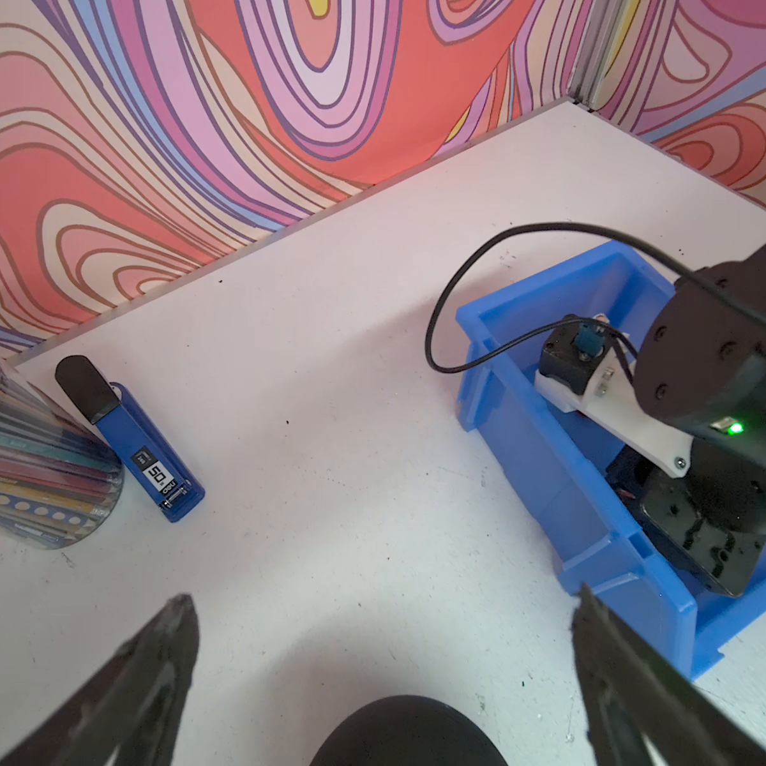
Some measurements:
The blue bin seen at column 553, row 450 is positioned to the gripper's right.
The blue bin lies ahead of the gripper tips, along the gripper axis, by 5.9 in.
